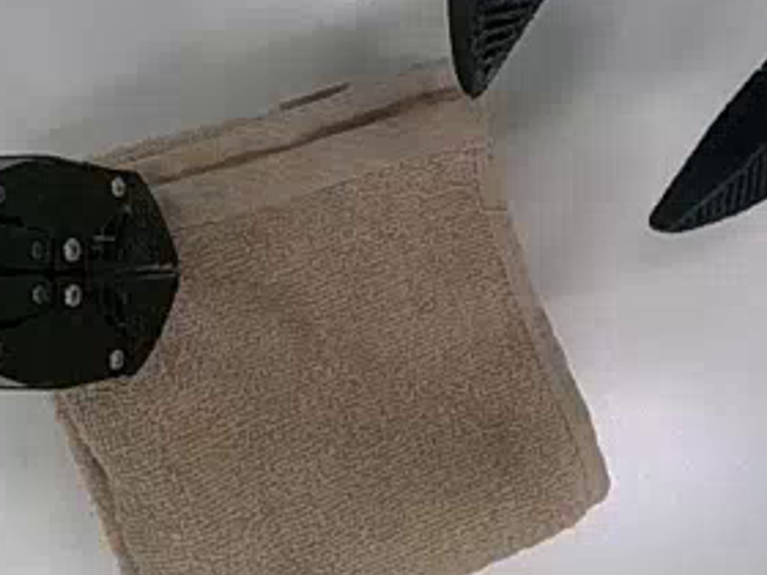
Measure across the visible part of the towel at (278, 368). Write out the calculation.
Physical size ≈ 16.9 cm
Endpoints: (73, 440), (526, 283)
Apparent size = √((526 − 73)² + (440 − 283)²) = 479 px
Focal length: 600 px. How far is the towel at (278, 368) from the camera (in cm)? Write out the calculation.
Depth = focal length × physical size ÷ apparent size = 600 × 16.9 ÷ 479 = 21.2 cm
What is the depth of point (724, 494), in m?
0.33
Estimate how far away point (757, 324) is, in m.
0.32
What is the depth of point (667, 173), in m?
0.29
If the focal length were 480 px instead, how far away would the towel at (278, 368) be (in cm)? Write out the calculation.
Depth = focal length × physical size ÷ apparent size = 480 × 16.9 ÷ 479 = 16.9 cm
